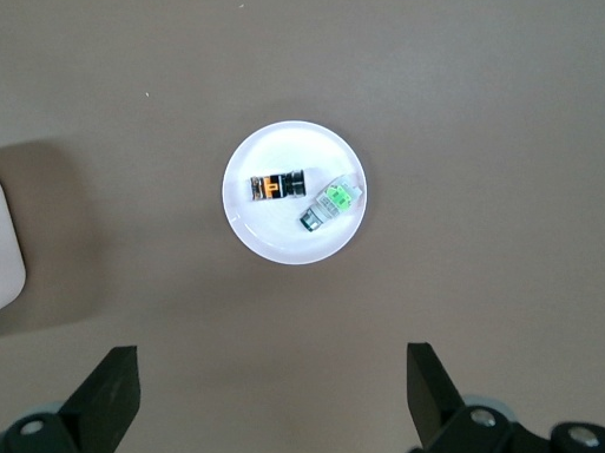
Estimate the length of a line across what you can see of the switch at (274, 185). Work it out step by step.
Physical size ≈ 6.7 cm
Opposite edges: (252, 189), (303, 182)
Size in the image = sqrt((303 - 252)^2 + (189 - 182)^2) = 51 px
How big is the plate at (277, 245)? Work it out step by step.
Physical size ≈ 18.5 cm
Opposite edges: (222, 192), (367, 192)
Size in the image = 367 - 222 = 145 px
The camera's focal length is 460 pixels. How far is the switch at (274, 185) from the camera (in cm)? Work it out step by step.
Distance from the camera = focal length * physical size / size in the image = 460 * 6.7 / 51 = 60.4 cm
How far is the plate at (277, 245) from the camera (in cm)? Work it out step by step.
Distance from the camera = focal length * physical size / size in the image = 460 * 18.5 / 145 = 58.7 cm
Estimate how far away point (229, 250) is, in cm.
61.3
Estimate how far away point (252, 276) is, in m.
0.615
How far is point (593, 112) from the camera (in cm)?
56.4
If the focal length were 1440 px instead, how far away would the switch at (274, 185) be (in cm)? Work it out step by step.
Distance from the camera = focal length * physical size / size in the image = 1440 * 6.7 / 51 = 189.2 cm
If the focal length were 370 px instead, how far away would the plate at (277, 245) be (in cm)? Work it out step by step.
Distance from the camera = focal length * physical size / size in the image = 370 * 18.5 / 145 = 47.2 cm
